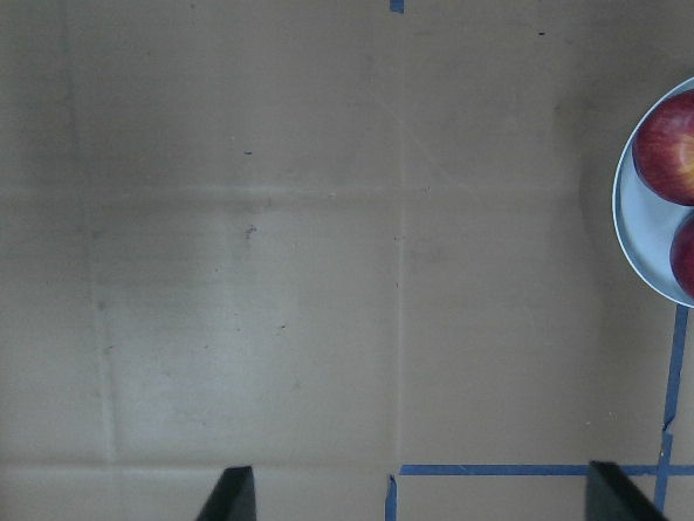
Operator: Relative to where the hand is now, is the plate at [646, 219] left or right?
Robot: Right.
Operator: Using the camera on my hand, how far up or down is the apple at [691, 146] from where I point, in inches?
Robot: Up: 5.0 in.
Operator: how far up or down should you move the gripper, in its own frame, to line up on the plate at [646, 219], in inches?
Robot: Up: 3.2 in.
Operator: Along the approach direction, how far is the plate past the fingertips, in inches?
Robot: 10.6 in.
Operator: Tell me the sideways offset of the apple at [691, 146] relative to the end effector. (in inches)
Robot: Right: 7.5 in.
